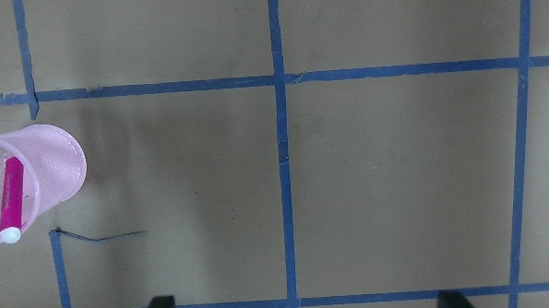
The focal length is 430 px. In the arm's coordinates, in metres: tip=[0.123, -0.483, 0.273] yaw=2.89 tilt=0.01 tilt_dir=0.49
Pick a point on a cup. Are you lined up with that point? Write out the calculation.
Cup: at (43, 169)
Going straight down, the gripper lands at: (287, 173)
Gap right in the picture ≈ -0.204 m
Gap up in the picture ≈ 0.023 m
Picture right, in the arm's axes = (cos(yaw), sin(yaw)) = (cos(2.89), sin(2.89)) = (-0.969, 0.249)
Picture up, in the arm's axes = (-sin(yaw), cos(yaw)) = (-0.249, -0.969)
Move = gap right × picture right + gap up × picture up = -0.204 × (-0.969, 0.249) + 0.023 × (-0.249, -0.969) = (0.192, -0.073) m
New position = tip + move = (0.123, -0.483) + (0.192, -0.073) = (0.315, -0.556) m
Length of the move = √(0.192² + (-0.073)²) = 0.205 m
Lined up (within 0.02 m)? 0.205 ≥ 0.02, so no
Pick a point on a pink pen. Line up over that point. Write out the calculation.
Pink pen: at (9, 201)
Going straight down, the gripper lands at: (287, 173)
Gap right in the picture ≈ -0.230 m
Gap up in the picture ≈ -0.001 m
Picture right, in the arm's axes = (cos(yaw), sin(yaw)) = (cos(2.89), sin(2.89)) = (-0.969, 0.249)
Picture up, in the arm's axes = (-sin(yaw), cos(yaw)) = (-0.249, -0.969)
Move = gap right × picture right + gap up × picture up = -0.230 × (-0.969, 0.249) + (-0.001) × (-0.249, -0.969) = (0.223, -0.056) m
New position = tip + move = (0.123, -0.483) + (0.223, -0.056) = (0.346, -0.539) m
Length of the move = √(0.223² + (-0.056)²) = 0.230 m
Already lined up (within 0.02 m)? 0.230 ≥ 0.02, so no
